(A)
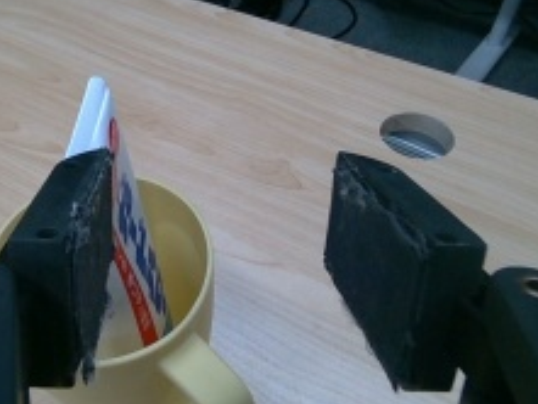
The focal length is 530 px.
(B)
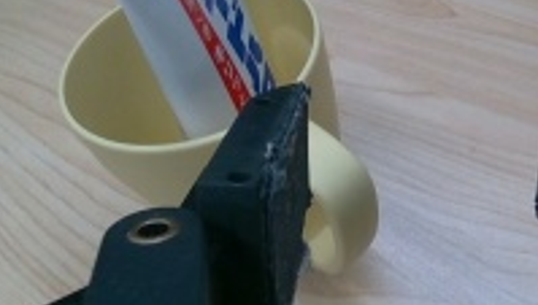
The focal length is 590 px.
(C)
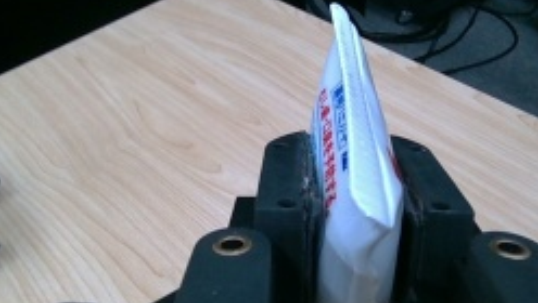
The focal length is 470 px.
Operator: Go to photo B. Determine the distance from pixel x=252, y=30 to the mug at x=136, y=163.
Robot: Approx. 0.057 meters
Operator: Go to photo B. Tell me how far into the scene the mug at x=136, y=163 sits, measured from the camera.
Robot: Approx. 0.177 meters
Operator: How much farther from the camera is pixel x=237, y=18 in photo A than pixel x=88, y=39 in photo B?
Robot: 0.285 meters
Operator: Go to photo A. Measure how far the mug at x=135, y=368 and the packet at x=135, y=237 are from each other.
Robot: Approx. 0.043 meters
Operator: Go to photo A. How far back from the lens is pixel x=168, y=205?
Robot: Approx. 0.218 meters
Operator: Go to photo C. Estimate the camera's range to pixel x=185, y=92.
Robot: Approx. 0.487 meters
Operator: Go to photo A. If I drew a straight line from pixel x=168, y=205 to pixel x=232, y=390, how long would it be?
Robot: Approx. 0.080 meters
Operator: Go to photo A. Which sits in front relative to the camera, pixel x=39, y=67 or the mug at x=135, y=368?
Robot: The mug at x=135, y=368
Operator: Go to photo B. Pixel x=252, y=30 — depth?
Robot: Approx. 0.198 meters
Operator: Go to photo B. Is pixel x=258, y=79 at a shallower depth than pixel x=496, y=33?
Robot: Yes
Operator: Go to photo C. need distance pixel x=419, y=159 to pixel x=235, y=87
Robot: Approx. 0.403 meters
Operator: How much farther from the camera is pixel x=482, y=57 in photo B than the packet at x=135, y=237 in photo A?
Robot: 0.118 meters
